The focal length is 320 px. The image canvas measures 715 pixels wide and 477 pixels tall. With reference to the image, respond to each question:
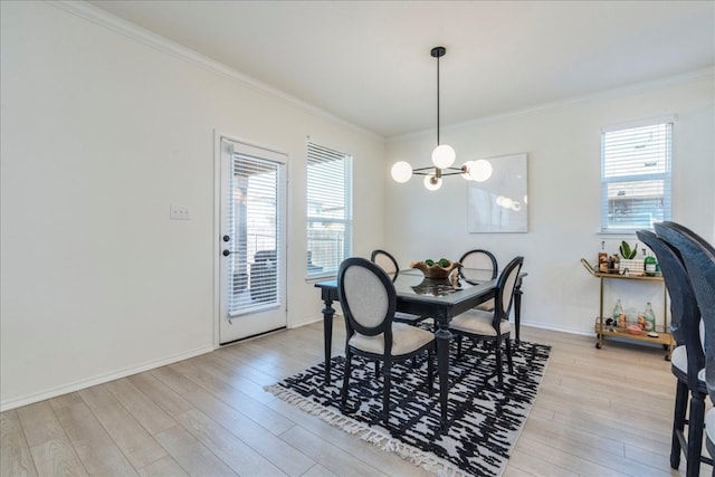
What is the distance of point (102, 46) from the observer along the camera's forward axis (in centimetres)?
241

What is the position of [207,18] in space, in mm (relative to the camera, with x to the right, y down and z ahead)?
(-1125, -1648, 2426)

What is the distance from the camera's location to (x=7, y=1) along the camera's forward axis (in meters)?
2.02

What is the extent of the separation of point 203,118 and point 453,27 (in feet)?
7.50

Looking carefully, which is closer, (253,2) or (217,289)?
(253,2)

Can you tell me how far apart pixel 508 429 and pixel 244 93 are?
3621 mm

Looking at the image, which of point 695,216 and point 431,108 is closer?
point 695,216

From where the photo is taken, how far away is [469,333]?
233cm

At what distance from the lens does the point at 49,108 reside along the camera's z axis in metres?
2.20

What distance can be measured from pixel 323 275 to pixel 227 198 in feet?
5.48

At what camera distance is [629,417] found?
6.46 feet

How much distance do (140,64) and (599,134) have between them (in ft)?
14.9

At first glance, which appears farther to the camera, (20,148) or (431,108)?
(431,108)

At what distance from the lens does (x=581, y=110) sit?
3.69m

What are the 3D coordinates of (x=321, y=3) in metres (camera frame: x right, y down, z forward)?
(-0.25, -1.64, 2.27)

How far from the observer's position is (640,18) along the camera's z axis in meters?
2.37

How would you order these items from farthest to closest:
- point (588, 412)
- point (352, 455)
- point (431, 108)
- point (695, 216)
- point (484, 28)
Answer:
1. point (431, 108)
2. point (695, 216)
3. point (484, 28)
4. point (588, 412)
5. point (352, 455)

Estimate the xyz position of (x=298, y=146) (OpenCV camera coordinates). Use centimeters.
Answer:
(-72, -112, 396)

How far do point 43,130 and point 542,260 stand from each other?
4.79 meters

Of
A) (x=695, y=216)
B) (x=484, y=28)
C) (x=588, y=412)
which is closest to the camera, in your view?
(x=588, y=412)

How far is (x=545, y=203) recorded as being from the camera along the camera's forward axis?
12.8 ft

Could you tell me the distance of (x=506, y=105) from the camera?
3959 millimetres

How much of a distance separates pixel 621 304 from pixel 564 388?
1759 mm
